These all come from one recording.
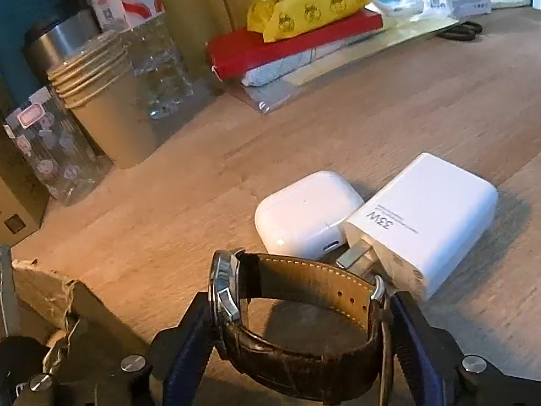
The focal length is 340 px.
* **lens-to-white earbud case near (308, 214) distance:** 6.3 inches.
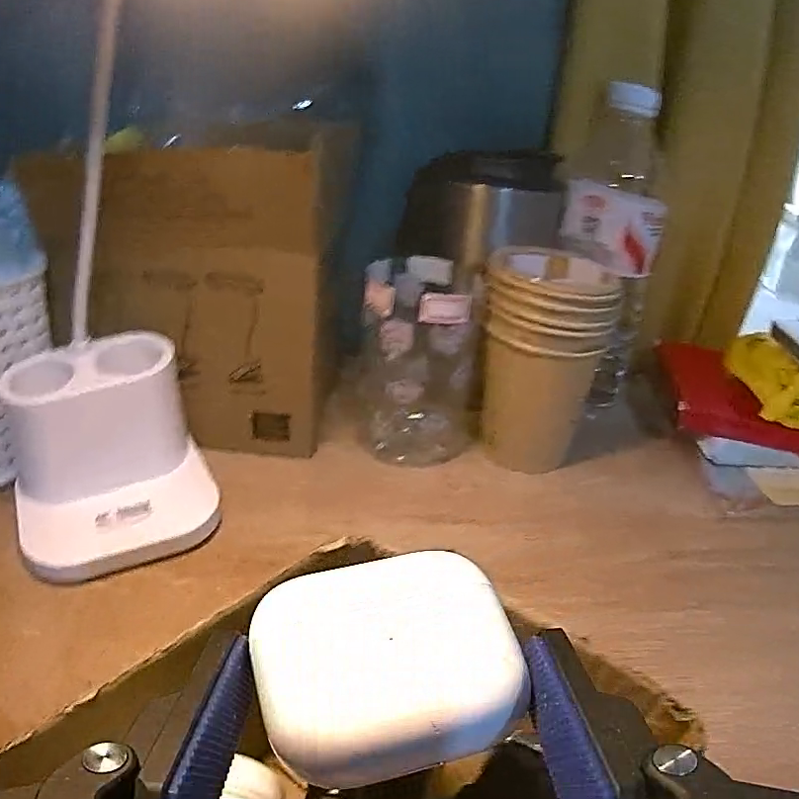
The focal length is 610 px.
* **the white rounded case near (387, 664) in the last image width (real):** 2.0 inches.
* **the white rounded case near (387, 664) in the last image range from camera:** 4.2 inches.
